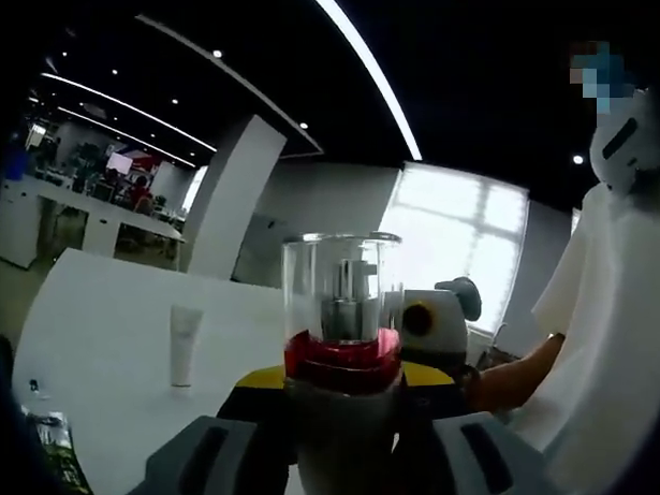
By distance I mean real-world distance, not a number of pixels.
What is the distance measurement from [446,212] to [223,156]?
283.1 centimetres

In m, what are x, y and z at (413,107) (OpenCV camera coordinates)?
(0.858, -1.494, 1.952)

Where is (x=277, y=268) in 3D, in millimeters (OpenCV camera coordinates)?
(-778, 312, 3281)

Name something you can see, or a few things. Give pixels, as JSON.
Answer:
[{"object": "white table", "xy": [105, 312]}]

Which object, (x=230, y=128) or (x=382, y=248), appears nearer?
(x=382, y=248)

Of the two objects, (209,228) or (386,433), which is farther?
(209,228)

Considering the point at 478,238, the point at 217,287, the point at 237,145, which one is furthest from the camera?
the point at 237,145

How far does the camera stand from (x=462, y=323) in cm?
13.7

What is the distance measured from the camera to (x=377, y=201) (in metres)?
2.846

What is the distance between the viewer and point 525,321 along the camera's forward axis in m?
1.634

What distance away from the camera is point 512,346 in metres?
1.635

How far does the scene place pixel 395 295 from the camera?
0.079m

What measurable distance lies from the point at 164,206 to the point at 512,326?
611.5 cm

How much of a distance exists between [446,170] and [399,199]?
0.754 meters

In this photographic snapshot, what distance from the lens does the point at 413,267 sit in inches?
96.22

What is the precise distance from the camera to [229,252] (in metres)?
2.793

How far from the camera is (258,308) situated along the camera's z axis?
0.973 meters

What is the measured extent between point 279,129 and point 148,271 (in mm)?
2839
